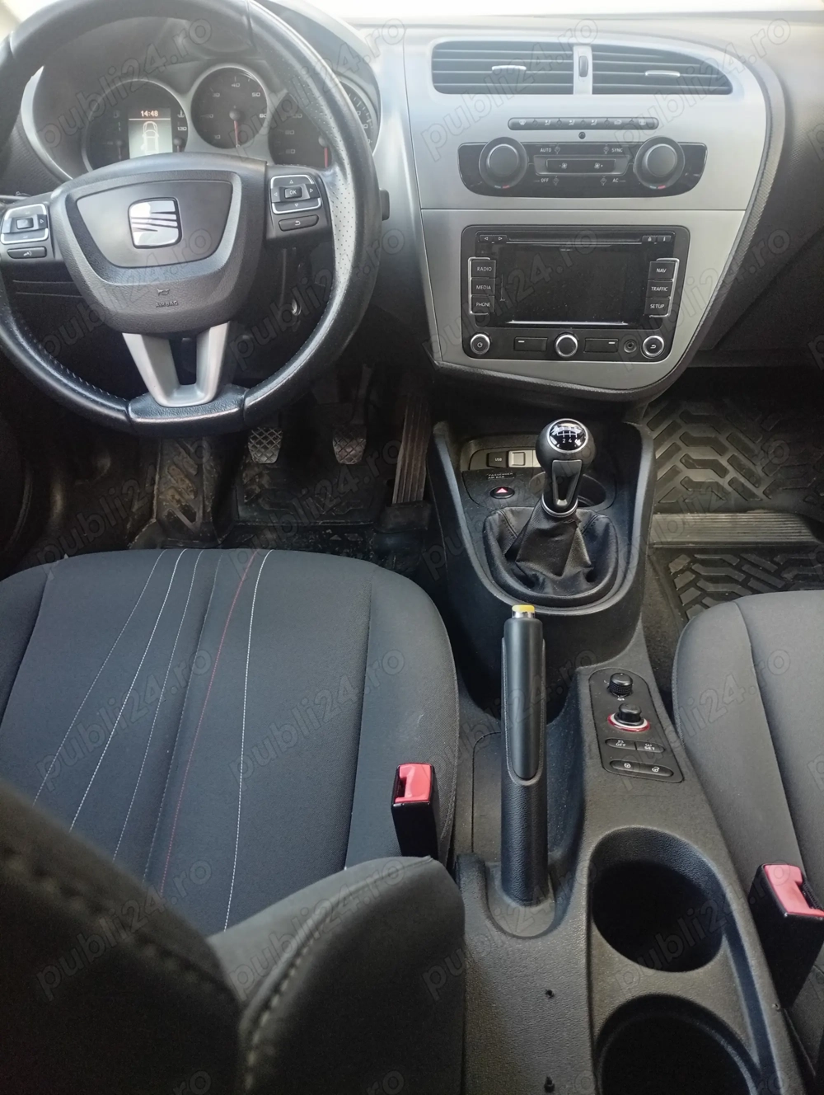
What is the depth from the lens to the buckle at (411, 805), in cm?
69.2
